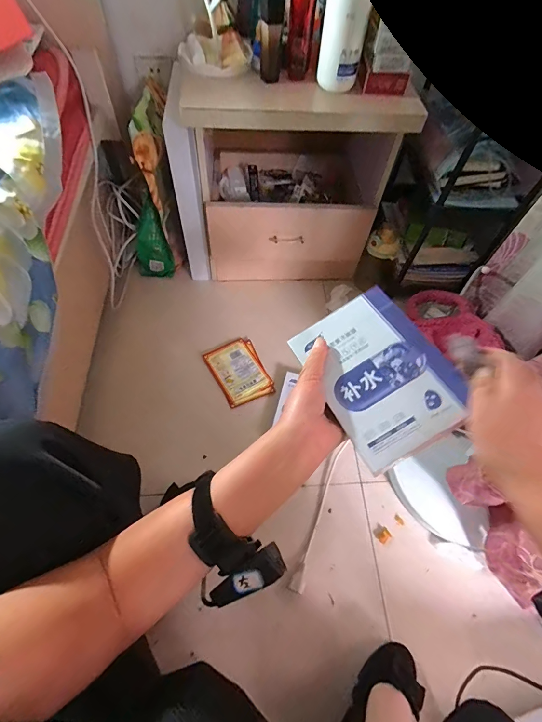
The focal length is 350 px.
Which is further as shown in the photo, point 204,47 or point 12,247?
point 204,47

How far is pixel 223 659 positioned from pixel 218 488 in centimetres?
46.0

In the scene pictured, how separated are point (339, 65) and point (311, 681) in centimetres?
105.3

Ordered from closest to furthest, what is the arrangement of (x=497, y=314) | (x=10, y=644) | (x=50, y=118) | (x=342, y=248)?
(x=10, y=644), (x=50, y=118), (x=497, y=314), (x=342, y=248)

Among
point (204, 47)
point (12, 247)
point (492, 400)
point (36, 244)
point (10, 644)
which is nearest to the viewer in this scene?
point (10, 644)

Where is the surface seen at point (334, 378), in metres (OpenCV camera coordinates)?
(0.068, 0.018, 0.381)

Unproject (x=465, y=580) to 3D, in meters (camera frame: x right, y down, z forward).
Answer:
(0.362, 0.409, 0.659)

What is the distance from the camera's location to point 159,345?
1.120 meters

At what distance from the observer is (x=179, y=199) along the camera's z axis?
2.554 feet

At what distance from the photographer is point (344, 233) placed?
0.862m

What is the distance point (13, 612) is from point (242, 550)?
0.562ft

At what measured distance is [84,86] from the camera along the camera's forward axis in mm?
685

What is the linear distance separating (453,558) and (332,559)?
0.230 metres

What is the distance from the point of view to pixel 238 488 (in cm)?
32.6

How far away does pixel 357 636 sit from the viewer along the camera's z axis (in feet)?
2.022

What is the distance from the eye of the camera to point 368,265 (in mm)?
958

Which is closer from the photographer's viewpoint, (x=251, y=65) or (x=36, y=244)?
(x=36, y=244)

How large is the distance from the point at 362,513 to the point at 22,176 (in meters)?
0.794

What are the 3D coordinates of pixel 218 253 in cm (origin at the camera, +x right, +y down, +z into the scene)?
(-13.4, -27.5, 90.8)

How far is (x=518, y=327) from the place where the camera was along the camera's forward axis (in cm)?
73.4

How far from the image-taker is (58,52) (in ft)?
2.015

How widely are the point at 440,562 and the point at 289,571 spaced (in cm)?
29.1

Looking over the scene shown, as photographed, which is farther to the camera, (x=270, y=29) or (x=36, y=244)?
(x=270, y=29)
